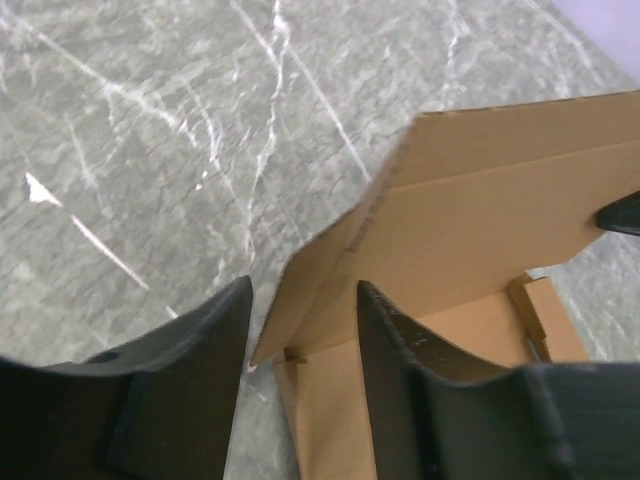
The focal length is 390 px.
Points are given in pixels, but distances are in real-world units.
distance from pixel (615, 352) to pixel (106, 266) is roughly 39.9 cm
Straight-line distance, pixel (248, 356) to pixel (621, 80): 57.3 cm.
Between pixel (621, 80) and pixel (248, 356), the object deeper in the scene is pixel (621, 80).
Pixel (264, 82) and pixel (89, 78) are 12.3 cm apart.
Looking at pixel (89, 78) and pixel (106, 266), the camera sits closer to pixel (106, 266).
